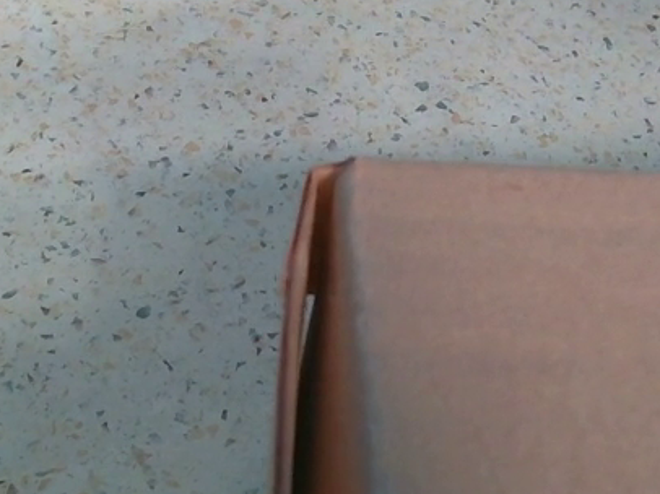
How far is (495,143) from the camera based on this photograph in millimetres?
195

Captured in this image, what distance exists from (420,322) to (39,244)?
5.12 inches

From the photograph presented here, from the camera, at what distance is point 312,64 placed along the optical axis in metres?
0.197

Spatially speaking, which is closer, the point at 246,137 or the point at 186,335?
the point at 186,335

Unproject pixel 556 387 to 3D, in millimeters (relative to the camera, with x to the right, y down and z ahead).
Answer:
(16, 10, 46)

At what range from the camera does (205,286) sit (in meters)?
0.154

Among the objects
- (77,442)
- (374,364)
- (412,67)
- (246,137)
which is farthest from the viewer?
(412,67)

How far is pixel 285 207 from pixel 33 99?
76mm

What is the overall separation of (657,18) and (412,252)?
229 mm

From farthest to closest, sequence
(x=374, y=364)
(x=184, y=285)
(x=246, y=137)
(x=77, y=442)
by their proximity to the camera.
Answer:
(x=246, y=137), (x=184, y=285), (x=77, y=442), (x=374, y=364)

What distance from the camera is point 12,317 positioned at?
0.141m

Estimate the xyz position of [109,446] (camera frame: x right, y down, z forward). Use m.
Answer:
(-0.048, 0.043, 0.131)

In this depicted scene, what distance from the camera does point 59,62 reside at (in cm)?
18.0

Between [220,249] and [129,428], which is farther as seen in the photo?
[220,249]

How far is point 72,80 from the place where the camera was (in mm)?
178

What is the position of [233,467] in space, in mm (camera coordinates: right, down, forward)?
(-21, 48, 134)

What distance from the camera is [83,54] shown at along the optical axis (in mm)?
183

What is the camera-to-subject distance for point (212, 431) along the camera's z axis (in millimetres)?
137

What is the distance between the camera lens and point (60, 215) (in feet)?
0.513

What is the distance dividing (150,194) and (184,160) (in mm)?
14

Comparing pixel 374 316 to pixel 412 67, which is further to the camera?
pixel 412 67

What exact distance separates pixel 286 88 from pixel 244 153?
2.7 centimetres

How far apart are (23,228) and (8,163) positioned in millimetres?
21
